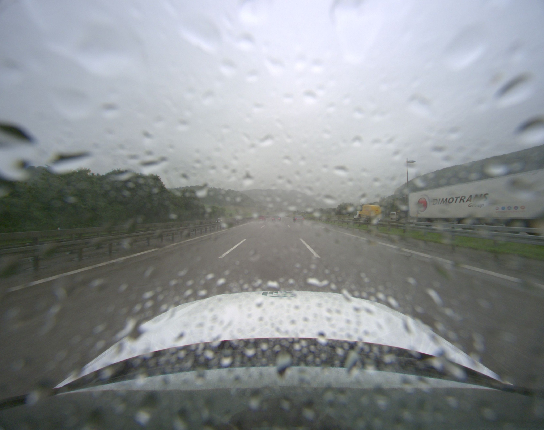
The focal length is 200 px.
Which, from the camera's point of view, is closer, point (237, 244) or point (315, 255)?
point (315, 255)

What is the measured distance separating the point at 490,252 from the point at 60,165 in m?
47.3

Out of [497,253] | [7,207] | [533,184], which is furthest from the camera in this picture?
[7,207]

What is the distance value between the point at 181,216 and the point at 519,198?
66.4 meters

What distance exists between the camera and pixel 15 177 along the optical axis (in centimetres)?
2786

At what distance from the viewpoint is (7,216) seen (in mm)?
23171

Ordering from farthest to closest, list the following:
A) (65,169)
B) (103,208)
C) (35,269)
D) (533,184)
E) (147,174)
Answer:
(147,174) > (103,208) > (65,169) > (533,184) > (35,269)

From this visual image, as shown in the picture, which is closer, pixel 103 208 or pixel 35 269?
pixel 35 269

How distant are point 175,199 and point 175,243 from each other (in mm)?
56045

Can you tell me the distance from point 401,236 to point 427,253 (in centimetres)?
665

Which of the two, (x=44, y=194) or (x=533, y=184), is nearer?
(x=533, y=184)

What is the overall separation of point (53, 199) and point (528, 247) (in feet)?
147

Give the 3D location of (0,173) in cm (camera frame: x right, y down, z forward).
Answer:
(-3465, -506, 2560)

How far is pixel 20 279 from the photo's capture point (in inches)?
204

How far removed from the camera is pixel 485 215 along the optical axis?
50.3 ft

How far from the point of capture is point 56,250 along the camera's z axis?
6.43 metres

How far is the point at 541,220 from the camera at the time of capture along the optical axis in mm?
12092

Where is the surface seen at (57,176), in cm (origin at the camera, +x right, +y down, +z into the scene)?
(-3162, -533, 2948)

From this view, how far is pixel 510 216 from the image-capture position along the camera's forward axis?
13.7 m

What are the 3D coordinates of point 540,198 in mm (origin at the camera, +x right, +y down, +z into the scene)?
(15747, -875, 12088)

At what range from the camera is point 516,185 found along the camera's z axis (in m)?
13.3

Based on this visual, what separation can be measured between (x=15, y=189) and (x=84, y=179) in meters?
7.46

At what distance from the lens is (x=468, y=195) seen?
16.8 metres
